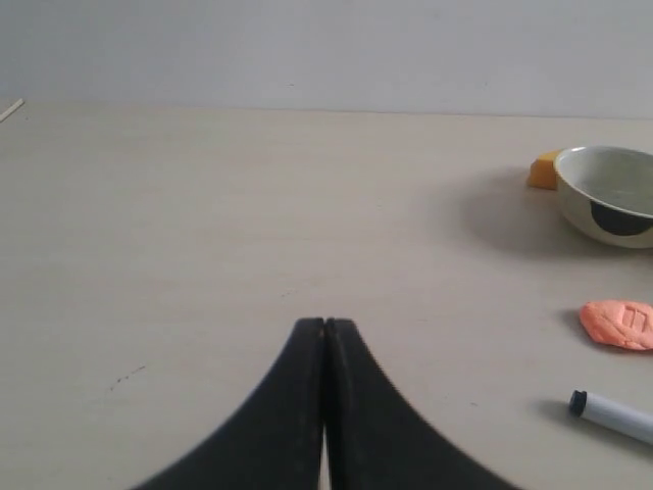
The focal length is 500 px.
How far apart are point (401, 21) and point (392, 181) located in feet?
0.71

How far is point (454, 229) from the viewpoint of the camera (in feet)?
1.50

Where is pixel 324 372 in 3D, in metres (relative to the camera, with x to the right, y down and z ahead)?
(0.000, 0.028, 0.095)

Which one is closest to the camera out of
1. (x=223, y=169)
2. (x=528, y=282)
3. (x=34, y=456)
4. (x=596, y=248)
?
(x=34, y=456)

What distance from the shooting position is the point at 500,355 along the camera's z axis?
0.34 metres

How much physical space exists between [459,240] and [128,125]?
0.42 metres

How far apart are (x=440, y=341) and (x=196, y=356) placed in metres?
0.16

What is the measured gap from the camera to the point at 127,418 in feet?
0.96

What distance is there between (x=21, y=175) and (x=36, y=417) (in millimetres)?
304

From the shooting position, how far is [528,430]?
0.29m

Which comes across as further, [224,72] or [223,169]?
[224,72]

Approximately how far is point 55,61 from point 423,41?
460mm

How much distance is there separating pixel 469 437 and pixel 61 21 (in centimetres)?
62.3

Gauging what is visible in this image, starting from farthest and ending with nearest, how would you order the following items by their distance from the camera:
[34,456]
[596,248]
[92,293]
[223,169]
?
[223,169]
[596,248]
[92,293]
[34,456]

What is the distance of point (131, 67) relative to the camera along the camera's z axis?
2.100 feet

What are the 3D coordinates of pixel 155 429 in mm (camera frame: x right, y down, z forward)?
(-96, 118, 288)

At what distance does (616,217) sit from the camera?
0.40 metres

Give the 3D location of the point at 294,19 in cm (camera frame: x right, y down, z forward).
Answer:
(-3.6, -24.3, 60.8)

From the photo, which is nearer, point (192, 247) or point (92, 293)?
point (92, 293)

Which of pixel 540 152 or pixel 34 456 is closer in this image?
pixel 34 456

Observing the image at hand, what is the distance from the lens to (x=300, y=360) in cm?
9.3

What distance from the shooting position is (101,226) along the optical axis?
44.3cm

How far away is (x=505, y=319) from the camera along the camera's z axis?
36.7 cm
